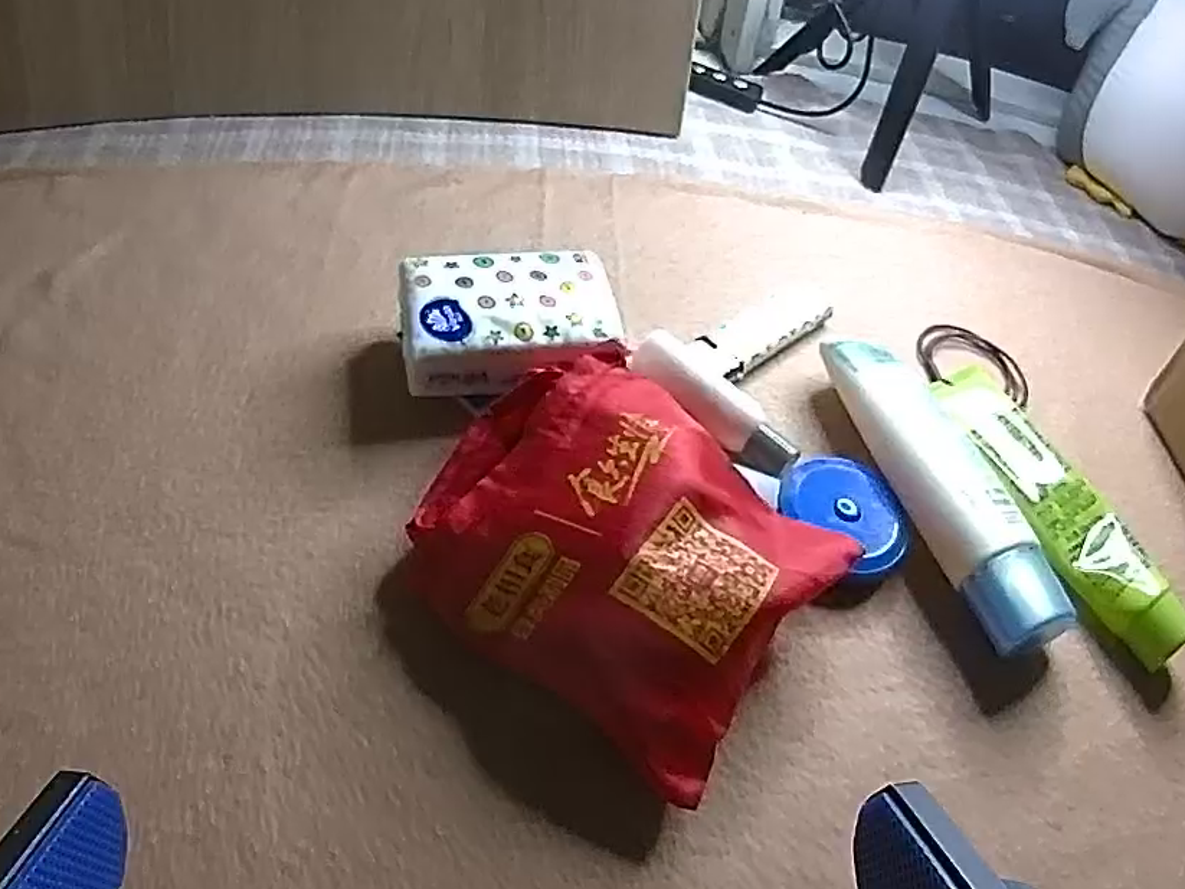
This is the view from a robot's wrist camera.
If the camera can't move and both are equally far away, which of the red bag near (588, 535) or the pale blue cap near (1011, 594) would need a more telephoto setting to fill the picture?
the pale blue cap

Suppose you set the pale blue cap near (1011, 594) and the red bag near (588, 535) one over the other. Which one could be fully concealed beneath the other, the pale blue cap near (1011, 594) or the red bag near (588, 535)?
the pale blue cap

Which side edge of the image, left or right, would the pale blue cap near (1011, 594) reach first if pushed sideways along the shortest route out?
right

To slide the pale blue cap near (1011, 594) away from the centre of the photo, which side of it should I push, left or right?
left

